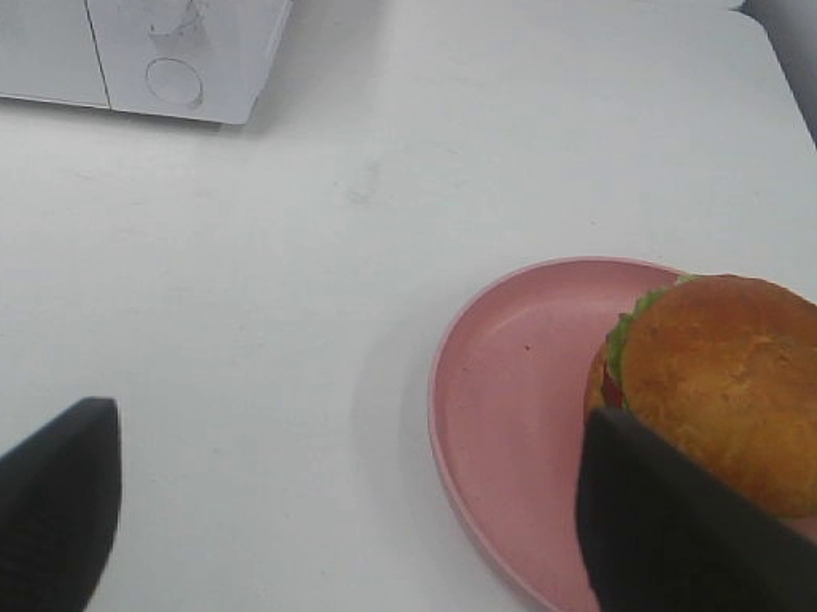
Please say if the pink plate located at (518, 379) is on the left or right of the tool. right
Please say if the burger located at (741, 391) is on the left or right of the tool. right
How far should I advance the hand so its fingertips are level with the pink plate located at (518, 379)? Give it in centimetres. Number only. 25.3
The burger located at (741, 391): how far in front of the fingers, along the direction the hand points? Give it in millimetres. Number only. 157
